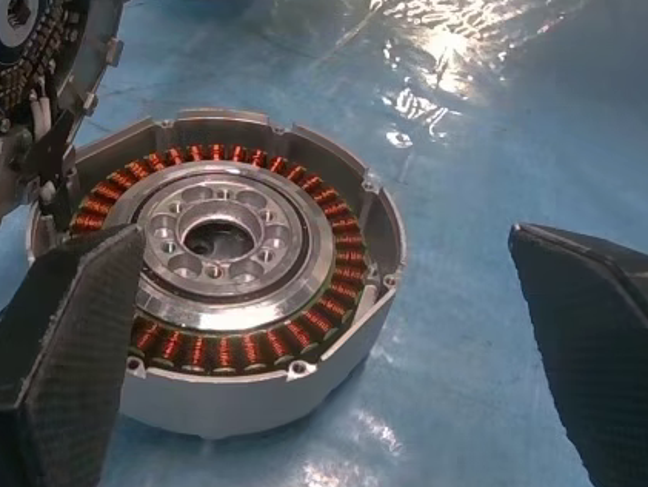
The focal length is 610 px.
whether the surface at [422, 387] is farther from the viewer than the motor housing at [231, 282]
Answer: Yes.
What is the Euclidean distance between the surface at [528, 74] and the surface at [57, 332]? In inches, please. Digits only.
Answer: 10.7
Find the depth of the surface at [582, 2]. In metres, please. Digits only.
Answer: 0.359
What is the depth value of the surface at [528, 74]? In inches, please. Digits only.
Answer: 11.5
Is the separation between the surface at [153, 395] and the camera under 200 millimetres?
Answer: Yes.
